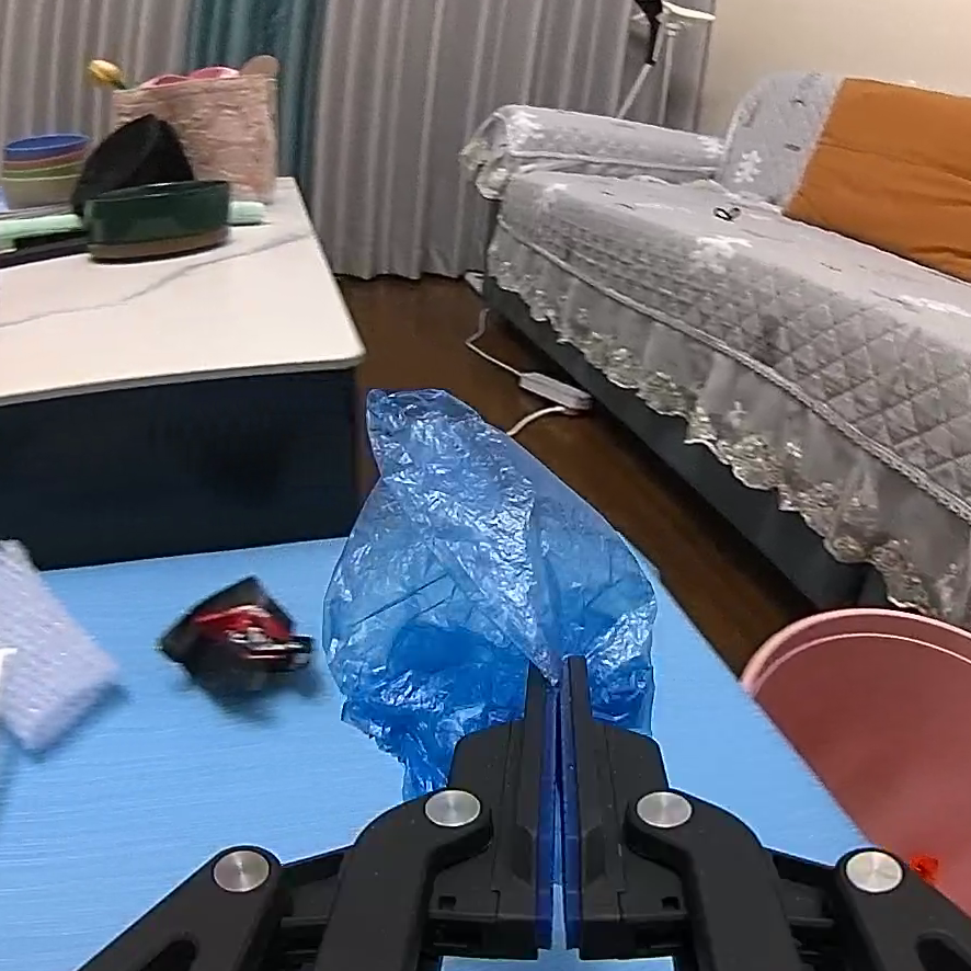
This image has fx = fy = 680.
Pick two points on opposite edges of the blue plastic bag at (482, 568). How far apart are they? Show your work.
Actual size ≈ 6.3 cm
Edge pixels: (325, 613), (612, 531)
Apparent size = √((612 - 325)² + (613 - 531)²) = 298 px
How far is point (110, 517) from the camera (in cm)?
28.3
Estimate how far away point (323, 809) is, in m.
0.211
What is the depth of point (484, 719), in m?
0.124
